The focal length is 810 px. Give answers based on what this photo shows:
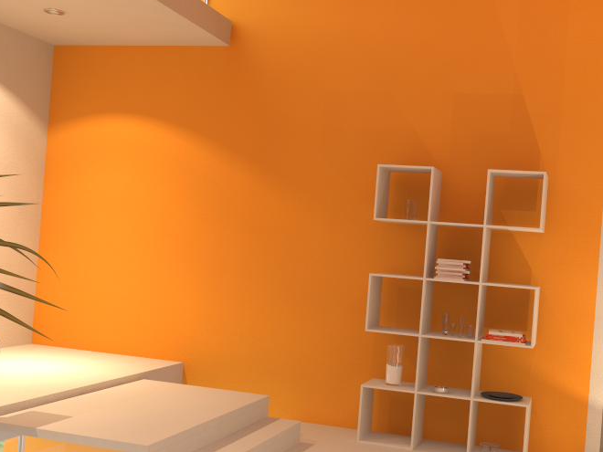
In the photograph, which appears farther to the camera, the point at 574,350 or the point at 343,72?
the point at 343,72

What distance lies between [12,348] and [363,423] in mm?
3033

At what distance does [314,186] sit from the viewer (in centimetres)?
637

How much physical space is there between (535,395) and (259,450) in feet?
6.93

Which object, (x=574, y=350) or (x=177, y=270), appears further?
(x=177, y=270)

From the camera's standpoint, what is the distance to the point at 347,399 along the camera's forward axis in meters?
6.20

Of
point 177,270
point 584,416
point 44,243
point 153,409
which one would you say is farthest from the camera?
point 44,243

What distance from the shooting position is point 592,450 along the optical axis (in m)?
5.58

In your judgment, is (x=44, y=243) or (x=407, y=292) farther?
(x=44, y=243)

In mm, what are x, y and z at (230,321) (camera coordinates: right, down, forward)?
(-567, 774, 6555)

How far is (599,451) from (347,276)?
2.31 m

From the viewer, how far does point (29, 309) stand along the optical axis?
23.4 feet

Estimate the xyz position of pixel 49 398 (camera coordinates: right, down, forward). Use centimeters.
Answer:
(-154, 106, 506)

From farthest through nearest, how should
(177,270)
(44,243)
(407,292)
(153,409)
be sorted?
(44,243)
(177,270)
(407,292)
(153,409)

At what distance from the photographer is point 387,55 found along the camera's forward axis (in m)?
6.22

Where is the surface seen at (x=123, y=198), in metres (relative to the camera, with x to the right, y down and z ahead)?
(-1.49, -0.23, 6.93)

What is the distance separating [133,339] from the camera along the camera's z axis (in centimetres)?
684

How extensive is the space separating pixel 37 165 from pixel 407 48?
10.9ft

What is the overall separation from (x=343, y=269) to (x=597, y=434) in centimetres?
221

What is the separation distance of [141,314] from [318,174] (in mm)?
1913

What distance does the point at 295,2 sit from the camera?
6496mm

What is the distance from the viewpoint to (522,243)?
5.82m

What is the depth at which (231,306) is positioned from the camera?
6.56 meters
